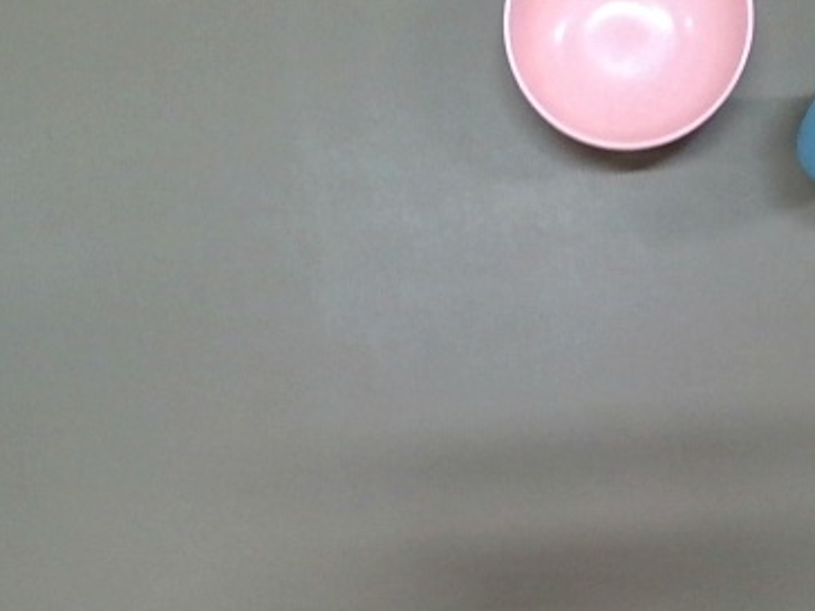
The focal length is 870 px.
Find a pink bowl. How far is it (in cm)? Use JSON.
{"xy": [628, 21], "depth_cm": 50.8}
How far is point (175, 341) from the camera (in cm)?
55.6
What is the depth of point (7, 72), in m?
0.542
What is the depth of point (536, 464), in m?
0.554
